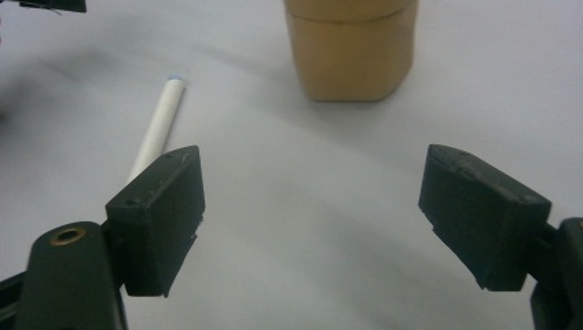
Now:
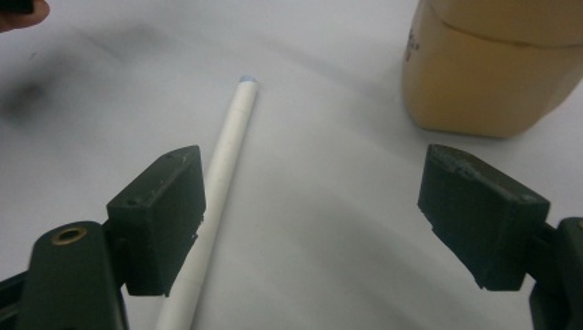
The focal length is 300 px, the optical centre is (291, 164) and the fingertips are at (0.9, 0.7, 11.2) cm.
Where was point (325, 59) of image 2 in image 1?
[239, 54]
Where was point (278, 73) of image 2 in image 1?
[201, 70]
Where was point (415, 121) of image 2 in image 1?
[308, 96]
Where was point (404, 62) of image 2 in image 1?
[291, 49]
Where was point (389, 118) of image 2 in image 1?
[289, 96]
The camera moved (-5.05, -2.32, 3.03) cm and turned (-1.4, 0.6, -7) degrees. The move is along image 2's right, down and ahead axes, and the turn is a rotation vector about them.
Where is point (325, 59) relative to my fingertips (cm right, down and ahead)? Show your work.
Match in image 1: (239, 54)
Lens distortion: small
Corrected for the turn = (239, 54) rotated by (1.4, -0.6, 7) degrees = (250, 40)
Disparity in x = 250 − 325 = -75 px
Pixels from centre = 250 − 291 = -41 px
Depth = (focal length × move right − pixels from centre × move ahead) ÷ disparity = (300 × (-5.05) − (-41) × 3.03) ÷ (-75) = (-1515 − (-124.23)) ÷ (-75) = -1390.77 ÷ (-75) = 18.5 cm
Right of the camera = (x − centre x) × depth ÷ focal length = (325 − 291) × 18.5 ÷ 300 = 2.1 cm
Down from the camera = (y − centre y) × depth ÷ focal length = (59 − 164) × 18.5 ÷ 300 = -6.5 cm
Offset = (right, down, depth) − fingertips = (2.1, -6.5, 18.5) − (0.9, 0.7, 11.2) = (1.2, -7.2, 7.3) cm
Would closing now pinch that exact spot? no
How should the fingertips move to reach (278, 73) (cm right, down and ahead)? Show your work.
Match in image 1: (201, 70)
Lens distortion: small
Corrected for the turn = (201, 70) rotated by (1.4, -0.6, 7) degrees = (210, 51)
Disparity in x = 210 − 278 = -68 px
Pixels from centre = 210 − 291 = -81 px
Depth = (focal length × move right − pixels from centre × move ahead) ÷ disparity = (300 × (-5.05) − (-81) × 3.03) ÷ (-68) = (-1515 − (-245.43)) ÷ (-68) = -1269.57 ÷ (-68) = 18.7 cm
Right of the camera = (x − centre x) × depth ÷ focal length = (278 − 291) × 18.7 ÷ 300 = -0.8 cm
Down from the camera = (y − centre y) × depth ÷ focal length = (73 − 164) × 18.7 ÷ 300 = -5.7 cm
Offset = (right, down, depth) − fingertips = (-0.8, -5.7, 18.7) − (0.9, 0.7, 11.2) = (-1.7, -6.4, 7.5) cm
Would closing now pinch that exact spot? no
